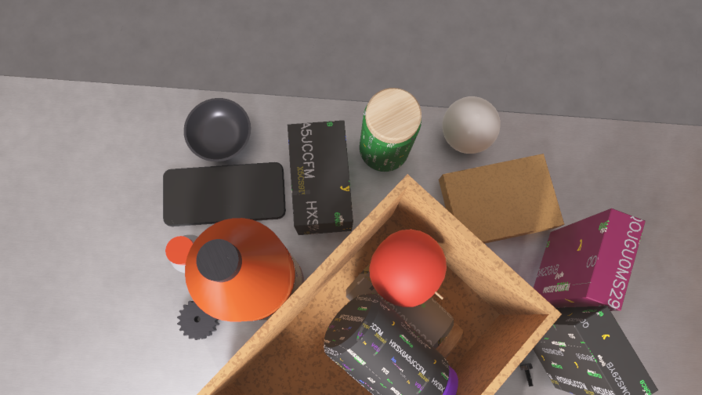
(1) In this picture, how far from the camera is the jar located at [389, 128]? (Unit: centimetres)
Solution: The depth is 60.8 centimetres.
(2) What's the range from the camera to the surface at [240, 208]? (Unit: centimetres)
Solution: Estimated at 71.3 centimetres.
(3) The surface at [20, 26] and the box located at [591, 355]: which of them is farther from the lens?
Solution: the surface at [20, 26]
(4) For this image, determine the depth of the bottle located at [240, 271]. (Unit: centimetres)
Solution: The camera is 41.6 centimetres from the bottle located at [240, 271].
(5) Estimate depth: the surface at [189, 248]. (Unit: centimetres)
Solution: The surface at [189, 248] sits about 59.1 centimetres away.
